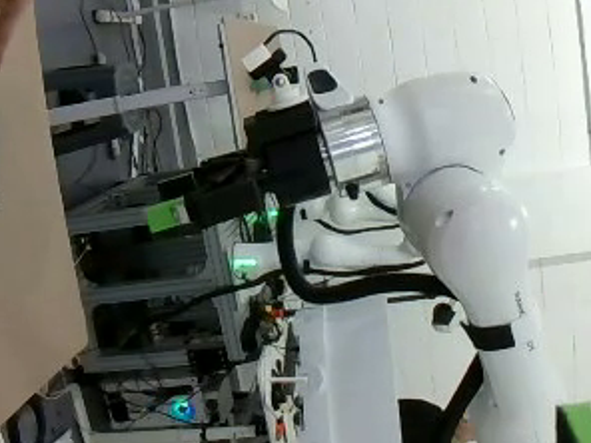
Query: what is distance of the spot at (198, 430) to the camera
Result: It's roughly 2727 mm from the lens.
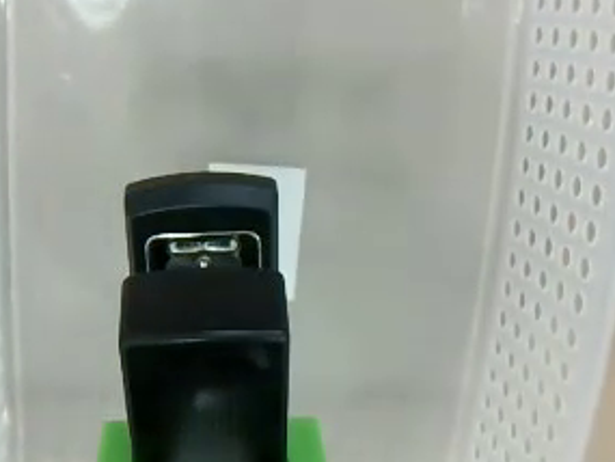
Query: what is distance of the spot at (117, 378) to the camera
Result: It's roughly 288 mm from the lens.
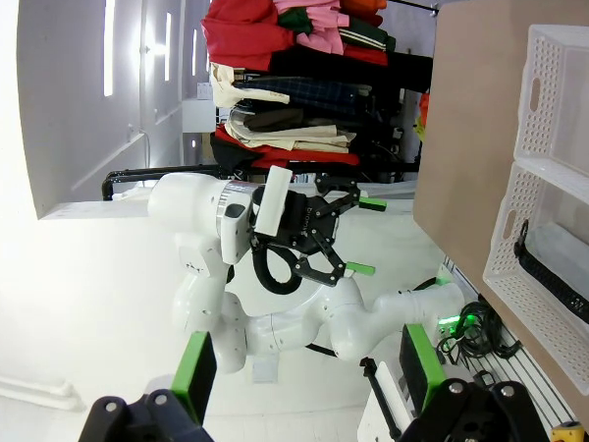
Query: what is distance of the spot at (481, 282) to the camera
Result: It's roughly 657 mm from the lens.
